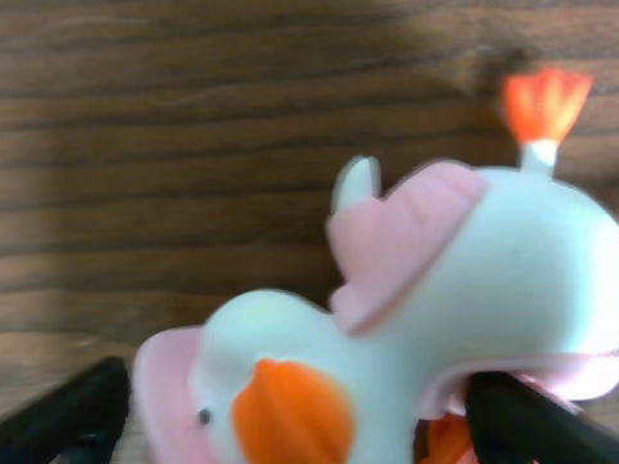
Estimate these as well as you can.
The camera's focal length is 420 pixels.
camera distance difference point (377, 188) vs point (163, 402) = 1.2 inches
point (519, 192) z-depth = 2.6 inches
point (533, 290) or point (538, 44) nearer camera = point (533, 290)
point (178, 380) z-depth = 3.3 inches
